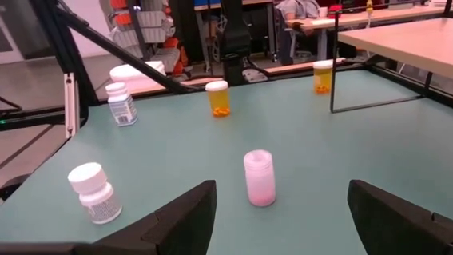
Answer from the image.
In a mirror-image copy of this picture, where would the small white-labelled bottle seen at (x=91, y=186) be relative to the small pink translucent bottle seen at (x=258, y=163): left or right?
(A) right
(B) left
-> A
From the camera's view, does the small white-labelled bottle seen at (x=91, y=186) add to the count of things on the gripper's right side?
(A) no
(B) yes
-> A
